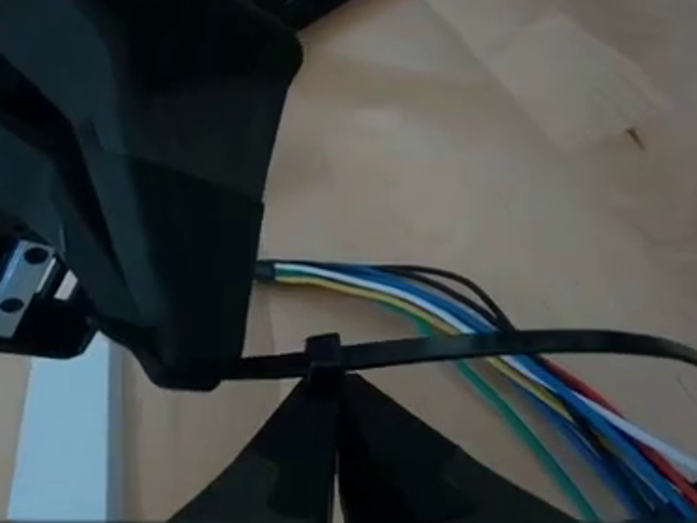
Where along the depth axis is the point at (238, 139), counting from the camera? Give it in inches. approximately 4.5 in
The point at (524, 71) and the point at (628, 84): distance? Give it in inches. approximately 2.0 in
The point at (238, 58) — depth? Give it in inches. approximately 4.8 in
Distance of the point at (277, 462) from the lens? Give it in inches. approximately 2.7 in
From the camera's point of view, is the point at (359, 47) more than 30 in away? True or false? false
